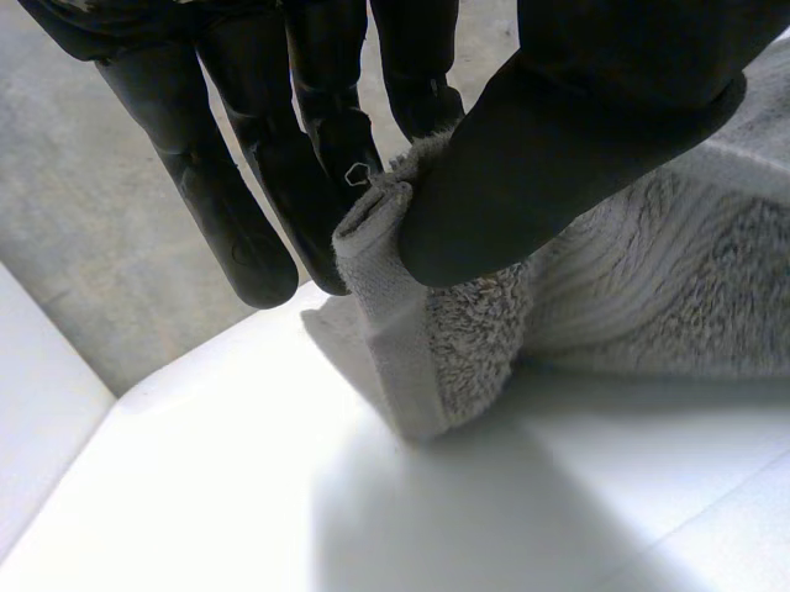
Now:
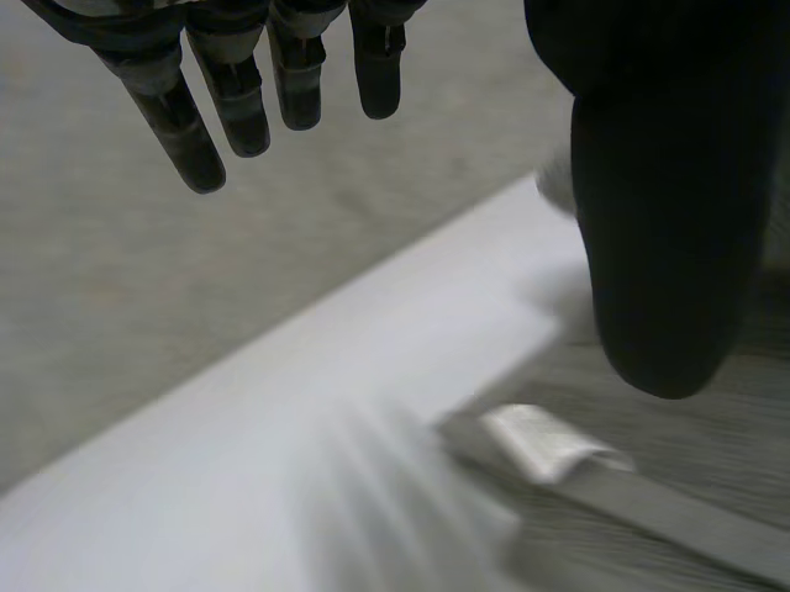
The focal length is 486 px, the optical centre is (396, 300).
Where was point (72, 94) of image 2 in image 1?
out of view
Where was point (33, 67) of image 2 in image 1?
out of view
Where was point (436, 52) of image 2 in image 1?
out of view
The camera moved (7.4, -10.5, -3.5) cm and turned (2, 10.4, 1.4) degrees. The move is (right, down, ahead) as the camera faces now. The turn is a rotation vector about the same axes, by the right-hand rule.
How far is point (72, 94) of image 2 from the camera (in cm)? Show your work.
Same point in image 1: out of view, so can't triangulate
Depth ~ 53.7 cm
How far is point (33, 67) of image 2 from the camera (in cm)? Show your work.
Same point in image 1: out of view, so can't triangulate
Depth ~ 51.9 cm
